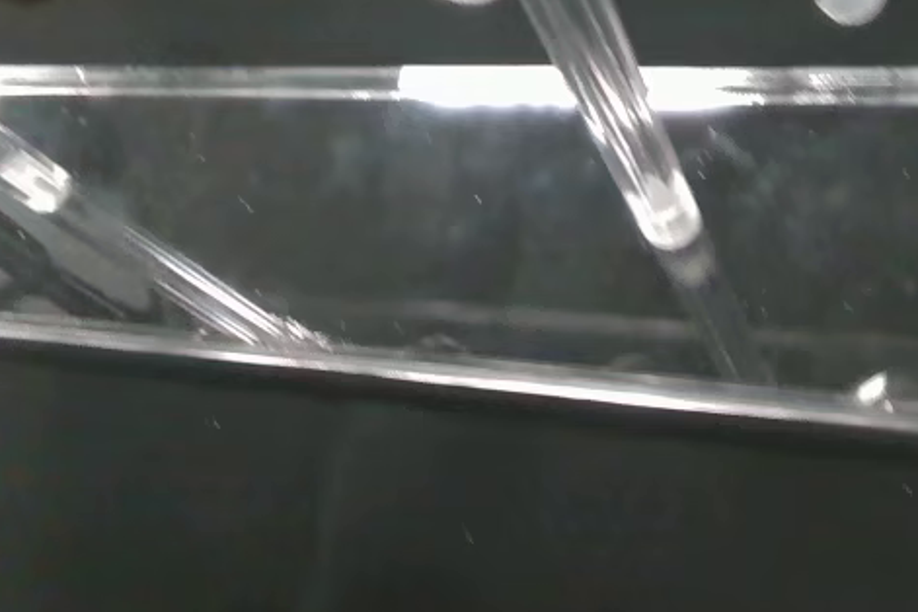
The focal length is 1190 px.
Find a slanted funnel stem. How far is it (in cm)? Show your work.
Position in the image: (609, 115)
Edge pixels: (575, 98), (638, 71)
Size in pixels = √((638 − 575)² + (98 − 71)²) = 69 px
Physical size ≈ 1.4 cm
Distance = focal length × physical size ÷ size in pixels = 1190 × 1.4 ÷ 69 = 24.1 cm
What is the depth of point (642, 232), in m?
0.294
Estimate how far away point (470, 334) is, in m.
0.316
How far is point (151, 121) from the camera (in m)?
0.384
